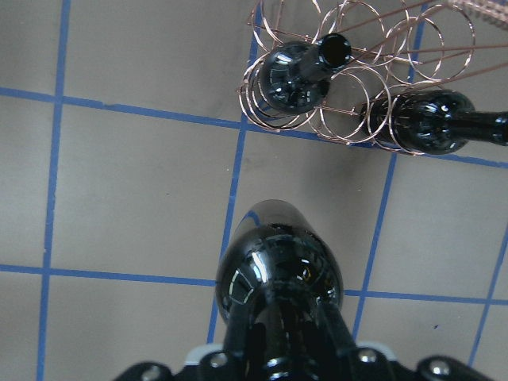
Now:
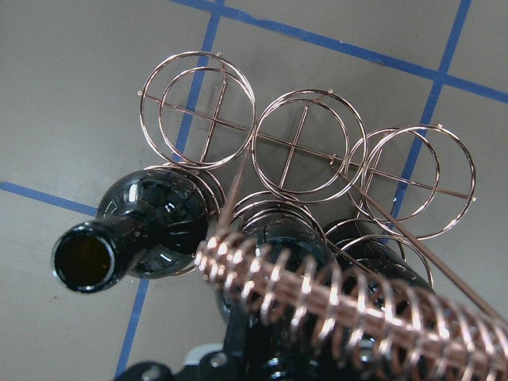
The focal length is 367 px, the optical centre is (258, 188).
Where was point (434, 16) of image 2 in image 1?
out of view
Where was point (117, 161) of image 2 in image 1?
[205, 74]
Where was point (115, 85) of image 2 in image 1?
[196, 12]
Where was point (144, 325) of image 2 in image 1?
[239, 203]
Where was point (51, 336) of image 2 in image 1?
[167, 227]
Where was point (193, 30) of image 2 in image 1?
out of view
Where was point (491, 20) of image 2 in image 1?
out of view
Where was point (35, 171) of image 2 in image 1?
[139, 92]
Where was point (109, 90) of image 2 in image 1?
[191, 17]
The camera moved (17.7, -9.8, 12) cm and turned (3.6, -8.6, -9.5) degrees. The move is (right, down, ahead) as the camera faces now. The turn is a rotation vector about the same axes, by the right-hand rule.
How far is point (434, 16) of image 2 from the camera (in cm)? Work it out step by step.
Same point in image 1: out of view, so can't triangulate
Depth ≈ 36.4 cm
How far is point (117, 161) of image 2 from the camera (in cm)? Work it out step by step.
Same point in image 1: (205, 74)
Lens distortion: small
Corrected for the turn = (205, 74) rotated by (-3.6, 8.6, 9.5) degrees = (278, 97)
Disparity in x = 278 - 117 = 161 px
Pixels from centre = 278 - 258 = 20 px
Depth = (focal length * move right - pixels from centre * move ahead) / disparity = (367 * 17.7 - 20 * 12) / 161 = (6495.9 - 240) / 161 = 6255.9 / 161 = 38.9 cm
